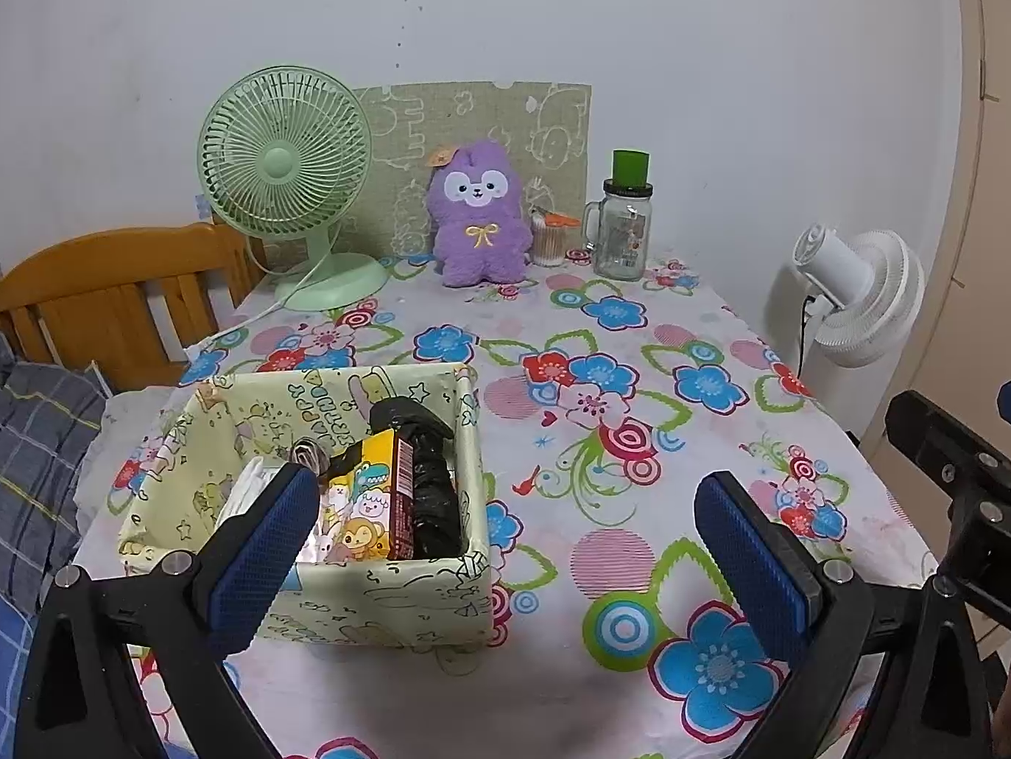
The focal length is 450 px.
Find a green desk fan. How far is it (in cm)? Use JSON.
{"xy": [286, 177], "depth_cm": 44.8}
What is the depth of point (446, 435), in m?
0.28
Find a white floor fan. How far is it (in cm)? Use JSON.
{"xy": [860, 295], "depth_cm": 65.0}
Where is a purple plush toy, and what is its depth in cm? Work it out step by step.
Position in the image: (477, 225)
Edge pixels: (433, 220), (519, 208)
Size in pixels = sqrt((519 - 433)^2 + (220 - 208)^2) = 87 px
Physical size: about 12.5 cm
Depth = focal length * physical size / size in pixels = 450 * 12.5 / 87 = 64.7 cm
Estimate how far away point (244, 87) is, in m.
0.39
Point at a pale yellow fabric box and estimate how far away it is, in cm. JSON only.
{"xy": [205, 449], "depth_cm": 25.3}
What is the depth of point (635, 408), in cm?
40.7
